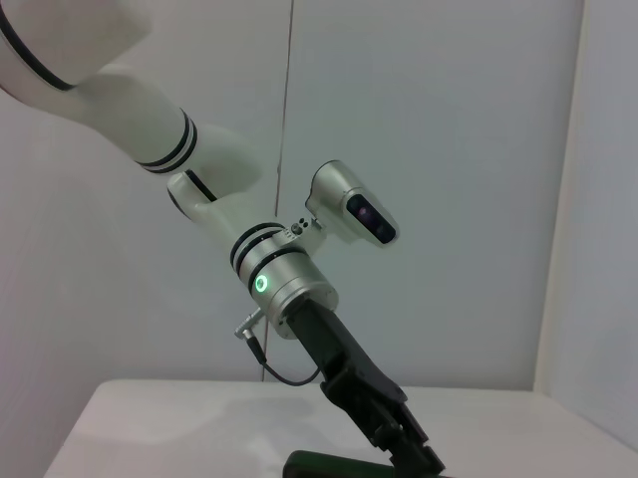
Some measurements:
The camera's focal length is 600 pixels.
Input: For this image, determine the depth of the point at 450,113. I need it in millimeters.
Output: I'd estimate 757 millimeters.
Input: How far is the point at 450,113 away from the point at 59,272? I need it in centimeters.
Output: About 50.2 centimeters, straight-line.
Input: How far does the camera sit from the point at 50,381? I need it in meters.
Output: It's roughly 0.703 meters from the lens.
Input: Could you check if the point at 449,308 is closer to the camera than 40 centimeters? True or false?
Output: False
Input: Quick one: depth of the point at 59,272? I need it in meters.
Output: Roughly 0.691 meters from the viewpoint.
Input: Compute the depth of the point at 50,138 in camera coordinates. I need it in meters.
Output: I'd say 0.673 meters.
